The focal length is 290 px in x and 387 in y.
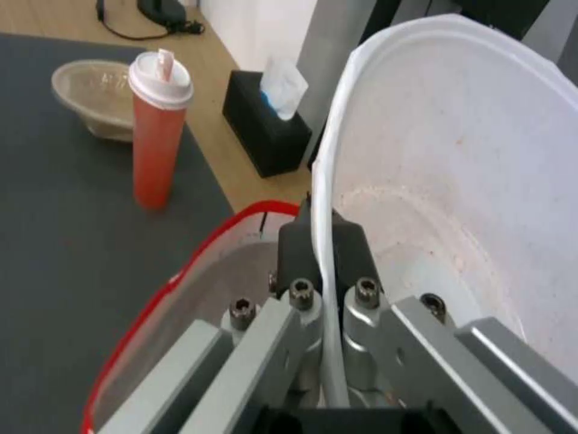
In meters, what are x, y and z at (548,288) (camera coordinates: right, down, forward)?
(0.161, 0.033, 0.180)

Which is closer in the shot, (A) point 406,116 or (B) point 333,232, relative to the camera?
(B) point 333,232

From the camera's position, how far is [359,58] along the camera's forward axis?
0.13 m

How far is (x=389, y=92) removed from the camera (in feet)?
0.56

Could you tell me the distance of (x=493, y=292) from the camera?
19.7 cm

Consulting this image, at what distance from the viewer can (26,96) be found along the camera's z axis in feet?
1.77

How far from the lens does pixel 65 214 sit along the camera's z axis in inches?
17.83

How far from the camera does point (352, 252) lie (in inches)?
4.27

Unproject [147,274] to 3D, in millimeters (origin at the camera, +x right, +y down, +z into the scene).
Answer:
(-224, 67, 458)

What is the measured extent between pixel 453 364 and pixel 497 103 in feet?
0.53

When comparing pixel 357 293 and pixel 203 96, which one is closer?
pixel 357 293

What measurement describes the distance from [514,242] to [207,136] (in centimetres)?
63.7

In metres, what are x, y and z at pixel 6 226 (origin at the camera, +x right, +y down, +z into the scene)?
(-0.401, 0.010, 0.409)

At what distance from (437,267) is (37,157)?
0.60m

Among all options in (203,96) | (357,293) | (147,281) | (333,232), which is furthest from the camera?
(203,96)

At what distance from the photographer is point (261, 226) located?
8.93 inches

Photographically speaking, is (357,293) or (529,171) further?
(529,171)

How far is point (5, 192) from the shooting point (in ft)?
1.42

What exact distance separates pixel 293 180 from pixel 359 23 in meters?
0.40

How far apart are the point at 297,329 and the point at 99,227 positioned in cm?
49.1

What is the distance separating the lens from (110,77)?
57.9 cm

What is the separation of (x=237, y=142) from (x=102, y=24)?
43.4cm

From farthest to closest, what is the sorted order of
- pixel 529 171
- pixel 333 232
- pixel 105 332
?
pixel 105 332
pixel 529 171
pixel 333 232
